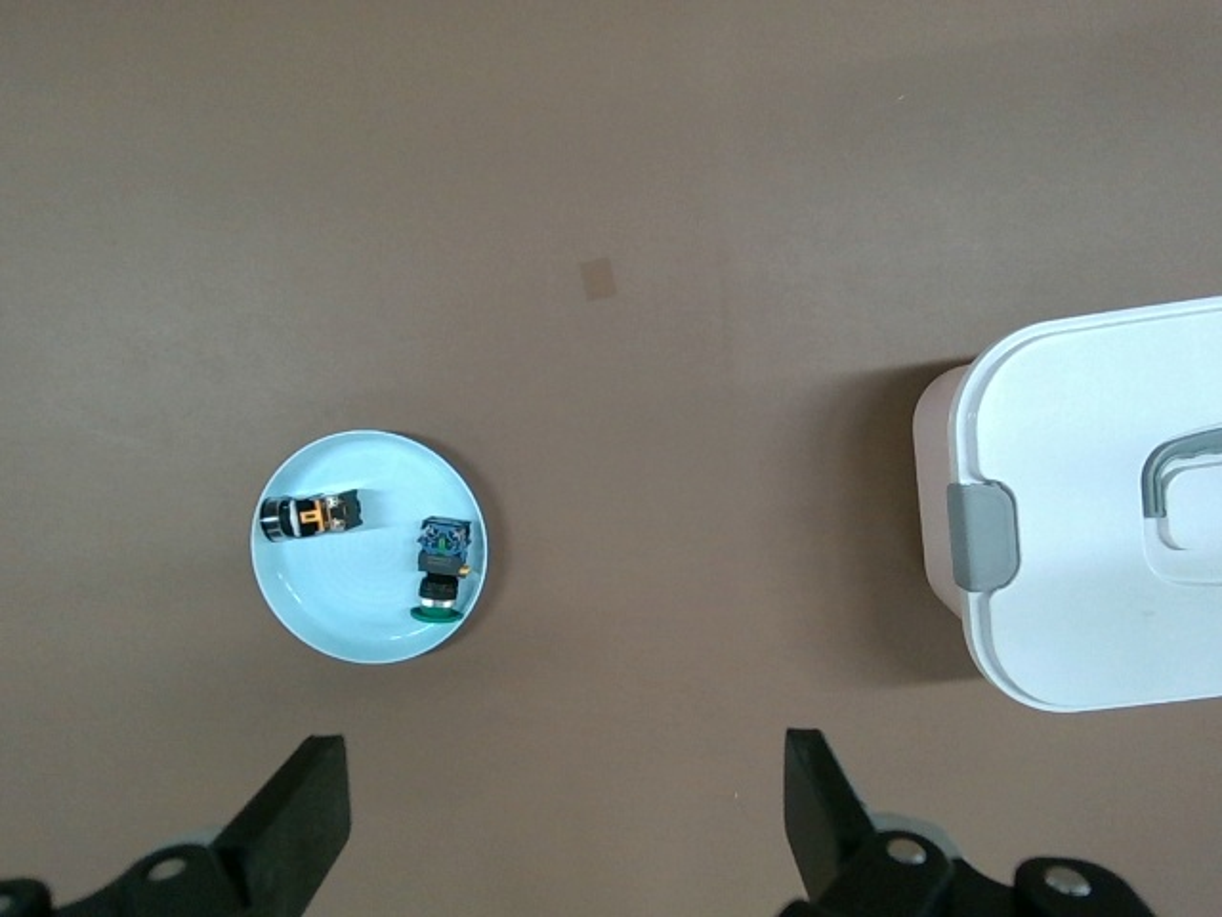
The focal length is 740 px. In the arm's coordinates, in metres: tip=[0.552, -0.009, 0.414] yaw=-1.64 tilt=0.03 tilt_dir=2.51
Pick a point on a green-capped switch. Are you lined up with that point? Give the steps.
Green-capped switch: pixel (443, 562)
Where the gripper would land: (613, 485)
Gap right in the picture ~ -0.130 m
Gap up in the picture ~ -0.053 m
Picture right, in the arm's axes = (cos(yaw), sin(yaw)) = (cos(-1.64), sin(-1.64)) = (-0.069, -0.998)
Picture up, in the arm's axes = (-sin(yaw), cos(yaw)) = (0.998, -0.069)
Move = gap right * picture right + gap up * picture up = -0.130 * (-0.069, -0.998) + (-0.053) * (0.998, -0.069) = (-0.044, 0.133) m
Target = tip + move = (0.552, -0.009) + (-0.044, 0.133) = (0.508, 0.124) m
Length of the move = sqrt((-0.044)**2 + 0.133**2) = 0.140 m
Lined up (within 0.02 m)? 0.140 >= 0.02, so no
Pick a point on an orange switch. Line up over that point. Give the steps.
Orange switch: pixel (310, 512)
Where the gripper would land: (613, 485)
Gap right in the picture ~ -0.226 m
Gap up in the picture ~ -0.011 m
Picture right, in the arm's axes = (cos(yaw), sin(yaw)) = (cos(-1.64), sin(-1.64)) = (-0.069, -0.998)
Picture up, in the arm's axes = (-sin(yaw), cos(yaw)) = (0.998, -0.069)
Move = gap right * picture right + gap up * picture up = -0.226 * (-0.069, -0.998) + (-0.011) * (0.998, -0.069) = (0.005, 0.226) m
Target = tip + move = (0.552, -0.009) + (0.005, 0.226) = (0.557, 0.217) m
Length of the move = sqrt(0.005**2 + 0.226**2) = 0.226 m
Lined up before moving (within 0.02 m)? 0.226 >= 0.02, so no
